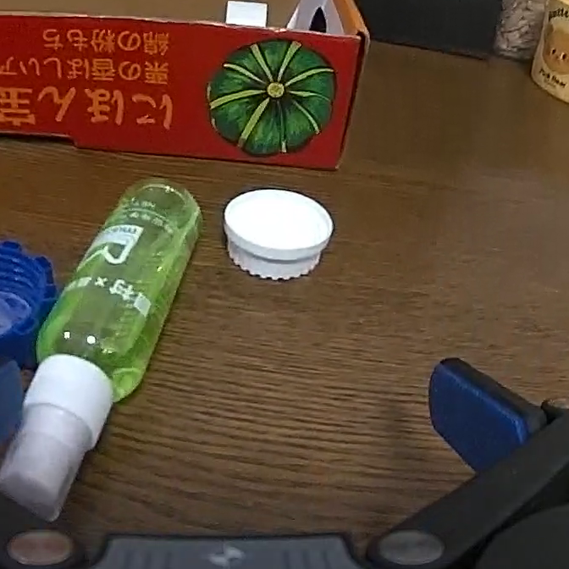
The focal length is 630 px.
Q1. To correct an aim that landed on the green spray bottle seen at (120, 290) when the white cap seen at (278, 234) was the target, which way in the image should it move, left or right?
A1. Right.

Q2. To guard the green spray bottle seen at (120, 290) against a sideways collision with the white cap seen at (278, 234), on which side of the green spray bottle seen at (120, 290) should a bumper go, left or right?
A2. Right.

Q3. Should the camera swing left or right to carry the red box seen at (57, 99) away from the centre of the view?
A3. Right.

